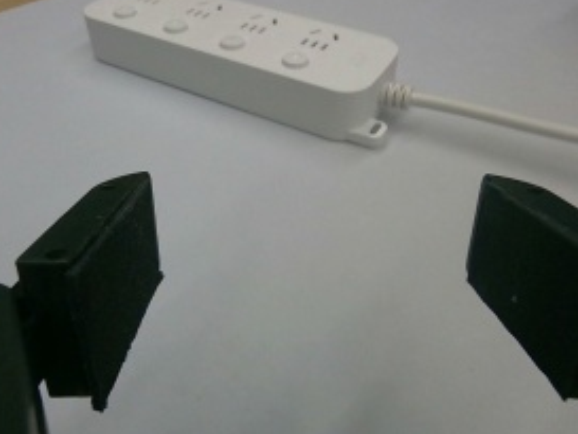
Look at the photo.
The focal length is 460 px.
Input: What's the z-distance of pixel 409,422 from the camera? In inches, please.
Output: 5.9 inches
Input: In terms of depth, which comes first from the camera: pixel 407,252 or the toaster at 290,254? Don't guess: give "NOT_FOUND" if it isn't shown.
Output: NOT_FOUND
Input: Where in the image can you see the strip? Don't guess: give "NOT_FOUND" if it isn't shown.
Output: 242,41
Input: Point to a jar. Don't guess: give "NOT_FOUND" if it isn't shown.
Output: NOT_FOUND
